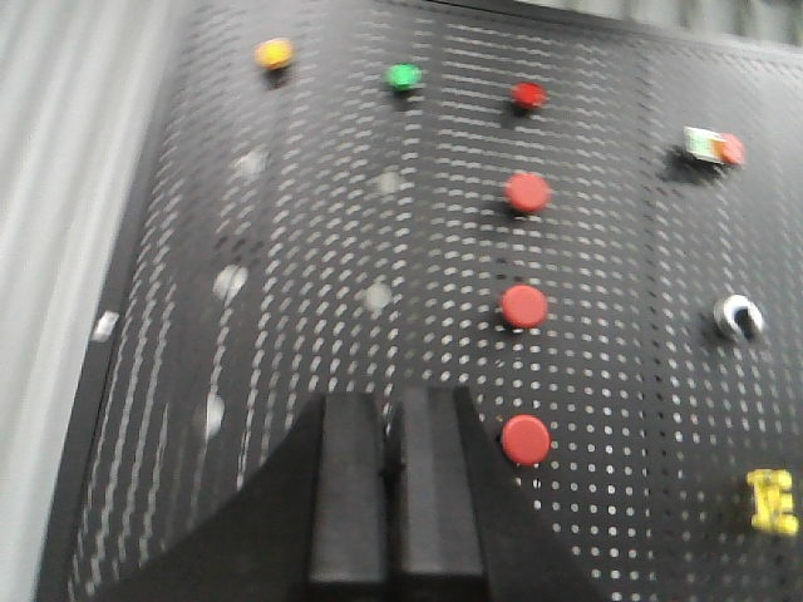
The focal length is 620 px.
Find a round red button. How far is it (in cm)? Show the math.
Location: (525, 435)
Edges: (501, 440), (550, 440)
Apparent size = 550 - 501 = 49 px
True size ≈ 3.9 cm
Depth = focal length × true size / apparent size = 620 × 3.9 / 49 = 49.3 cm
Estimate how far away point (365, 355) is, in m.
0.51
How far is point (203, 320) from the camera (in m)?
0.51
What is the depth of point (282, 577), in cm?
6.5
